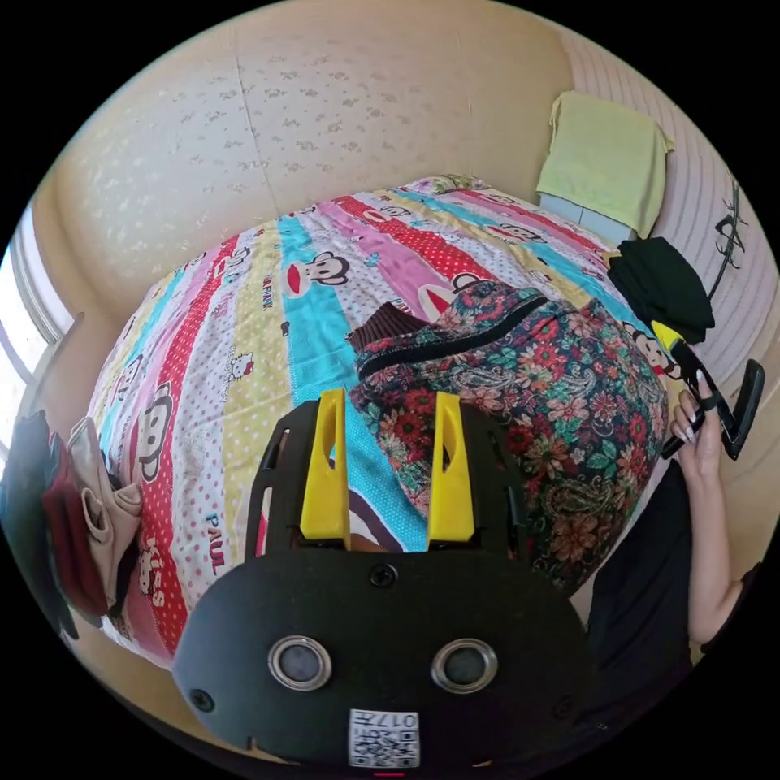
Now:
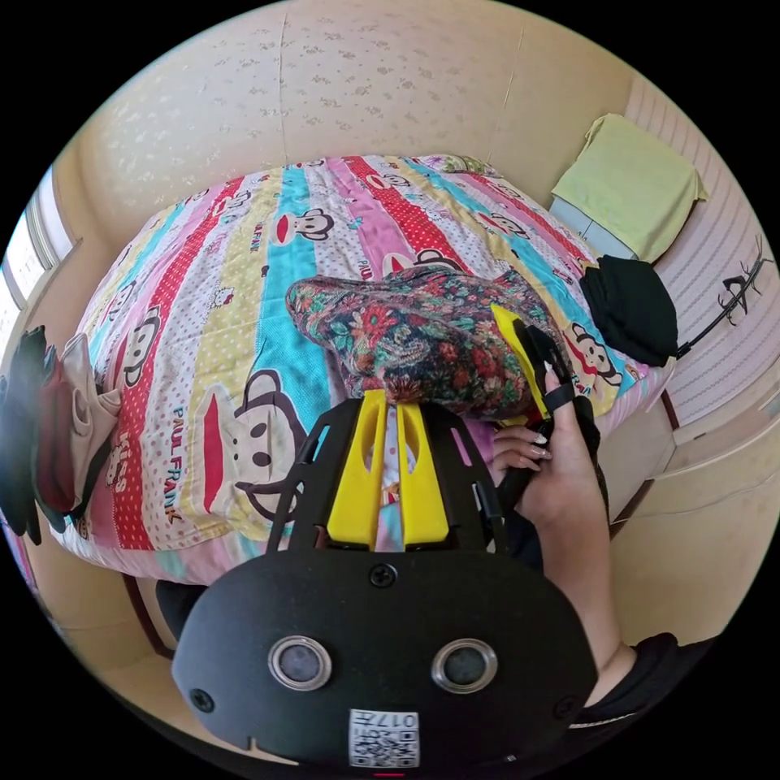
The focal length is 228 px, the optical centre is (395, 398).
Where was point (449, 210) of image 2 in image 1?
[461, 229]
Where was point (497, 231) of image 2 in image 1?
[516, 242]
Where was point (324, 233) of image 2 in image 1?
[342, 276]
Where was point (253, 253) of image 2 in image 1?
[267, 310]
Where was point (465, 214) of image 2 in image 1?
[478, 231]
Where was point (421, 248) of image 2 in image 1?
[453, 274]
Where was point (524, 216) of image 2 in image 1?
[529, 220]
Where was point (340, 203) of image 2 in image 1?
[347, 243]
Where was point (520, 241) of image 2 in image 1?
[540, 247]
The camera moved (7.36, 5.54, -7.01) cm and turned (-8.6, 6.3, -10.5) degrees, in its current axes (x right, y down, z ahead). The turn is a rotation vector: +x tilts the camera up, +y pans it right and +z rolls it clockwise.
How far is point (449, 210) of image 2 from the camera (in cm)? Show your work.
Same point in image 1: (461, 229)
Lens distortion: too large to triangulate
Depth ≈ 64.4 cm
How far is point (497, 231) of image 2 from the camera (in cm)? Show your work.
Same point in image 1: (516, 242)
Lens distortion: too large to triangulate
Depth ≈ 61.4 cm
